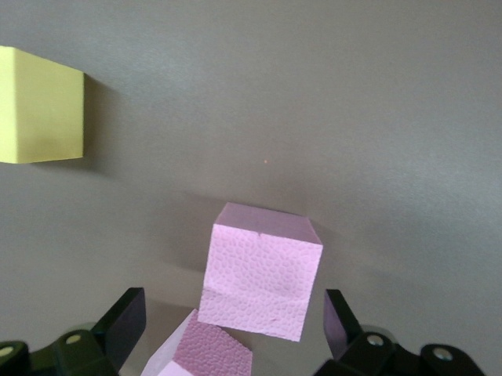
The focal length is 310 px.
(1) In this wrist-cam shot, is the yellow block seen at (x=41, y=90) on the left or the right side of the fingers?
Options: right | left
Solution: left
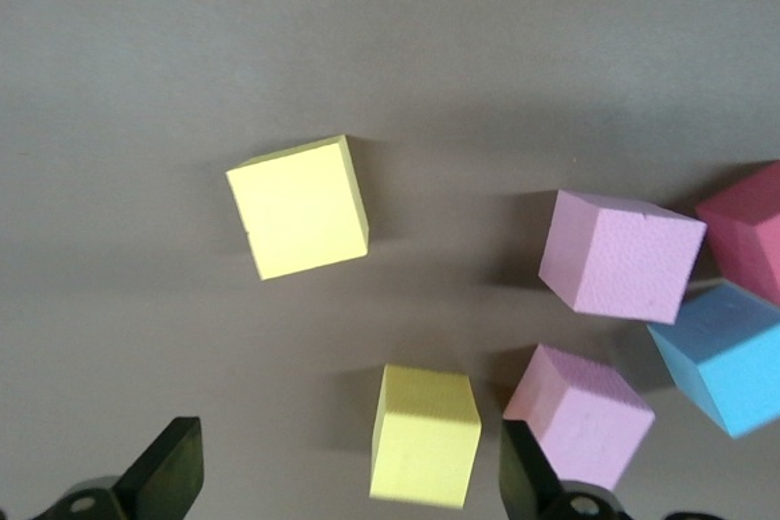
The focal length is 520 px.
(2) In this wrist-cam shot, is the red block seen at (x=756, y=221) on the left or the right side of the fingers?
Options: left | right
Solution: right
